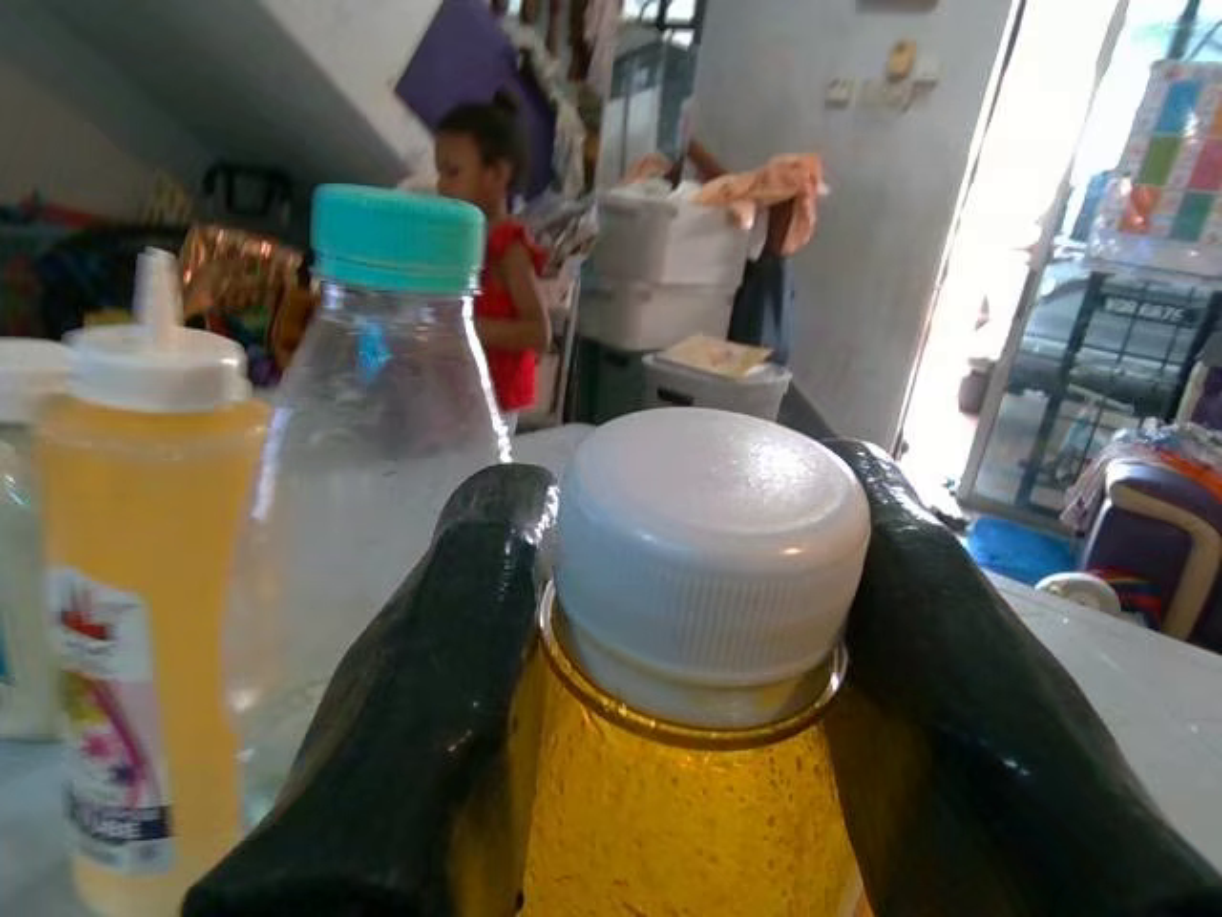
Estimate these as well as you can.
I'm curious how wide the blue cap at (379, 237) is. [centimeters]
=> 1.8 cm wide.
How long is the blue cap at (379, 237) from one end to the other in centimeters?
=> I'd guess 3.2 cm.
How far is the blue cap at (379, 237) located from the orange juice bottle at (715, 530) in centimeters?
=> The distance is about 10.6 cm.
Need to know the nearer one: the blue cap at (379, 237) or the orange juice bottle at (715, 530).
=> Should be the orange juice bottle.
